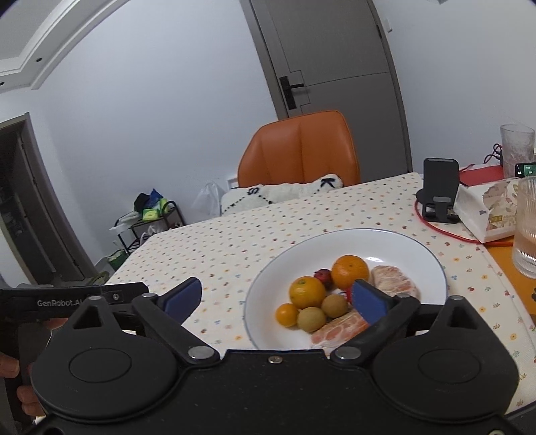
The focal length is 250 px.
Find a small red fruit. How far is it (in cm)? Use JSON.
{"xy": [323, 276], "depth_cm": 27.5}
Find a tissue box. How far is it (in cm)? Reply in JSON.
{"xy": [486, 209], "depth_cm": 22.7}
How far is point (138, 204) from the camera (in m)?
1.865
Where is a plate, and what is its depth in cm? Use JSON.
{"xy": [419, 248], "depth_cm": 24.5}
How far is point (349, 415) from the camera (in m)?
0.036
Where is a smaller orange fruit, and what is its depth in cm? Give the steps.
Location: (287, 315)
Endpoints: (275, 313), (297, 317)
Size in the image = √((297 - 275)² + (317 - 313)²) = 22 px
True size ≈ 2.3 cm
Depth = focal length × true size / size in the image = 250 × 2.3 / 22 = 26.1 cm
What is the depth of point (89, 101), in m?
1.600
